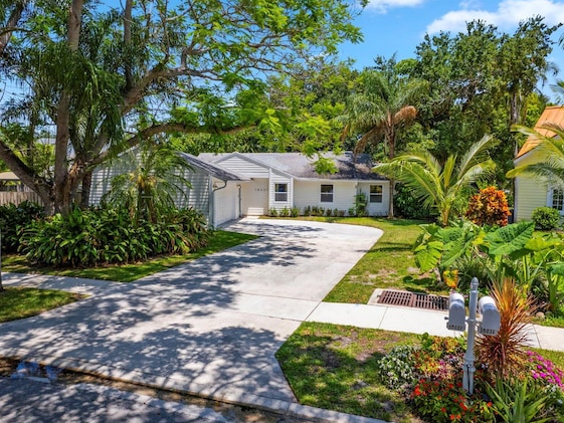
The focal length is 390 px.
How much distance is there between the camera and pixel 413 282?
905 centimetres

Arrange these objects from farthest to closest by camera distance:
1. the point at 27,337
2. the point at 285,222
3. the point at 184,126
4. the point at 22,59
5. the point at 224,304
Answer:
the point at 285,222 > the point at 184,126 > the point at 22,59 > the point at 224,304 > the point at 27,337

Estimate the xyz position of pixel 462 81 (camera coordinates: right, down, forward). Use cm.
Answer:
(1051, -755, 2325)

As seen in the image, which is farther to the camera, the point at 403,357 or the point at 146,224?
the point at 146,224

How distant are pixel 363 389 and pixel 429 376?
2.46 feet

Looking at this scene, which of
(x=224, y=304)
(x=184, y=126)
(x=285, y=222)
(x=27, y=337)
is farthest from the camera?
(x=285, y=222)

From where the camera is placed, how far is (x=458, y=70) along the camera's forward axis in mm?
22908

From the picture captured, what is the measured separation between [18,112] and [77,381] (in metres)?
10.5

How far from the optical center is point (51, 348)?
5389 millimetres

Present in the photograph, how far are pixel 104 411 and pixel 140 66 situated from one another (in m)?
10.2

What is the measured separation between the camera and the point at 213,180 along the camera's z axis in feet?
59.6

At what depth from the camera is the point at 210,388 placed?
175 inches

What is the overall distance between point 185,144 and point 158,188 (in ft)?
69.5

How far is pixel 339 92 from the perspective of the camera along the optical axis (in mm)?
30410

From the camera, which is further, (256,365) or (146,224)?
(146,224)

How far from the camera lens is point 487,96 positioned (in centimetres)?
2214

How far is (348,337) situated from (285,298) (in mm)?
2207

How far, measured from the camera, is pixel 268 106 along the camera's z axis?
11146 mm

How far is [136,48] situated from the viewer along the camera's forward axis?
11.5m

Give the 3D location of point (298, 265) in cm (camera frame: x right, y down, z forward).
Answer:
(45, 153, 1111)

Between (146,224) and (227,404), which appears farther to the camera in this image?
(146,224)

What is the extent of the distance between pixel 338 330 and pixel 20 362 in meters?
4.47

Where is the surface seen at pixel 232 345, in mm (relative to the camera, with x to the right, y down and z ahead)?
(-706, 1907, 5615)
